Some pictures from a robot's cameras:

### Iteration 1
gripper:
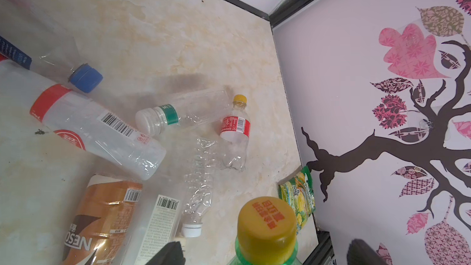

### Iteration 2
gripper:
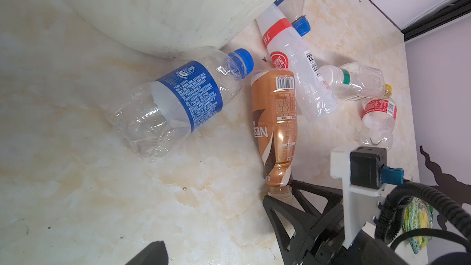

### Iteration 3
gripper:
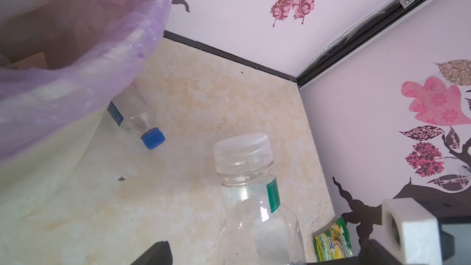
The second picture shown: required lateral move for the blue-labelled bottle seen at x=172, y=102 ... left
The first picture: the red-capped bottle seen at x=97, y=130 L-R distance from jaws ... 8 in to the left
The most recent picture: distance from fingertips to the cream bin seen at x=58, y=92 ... 4 in
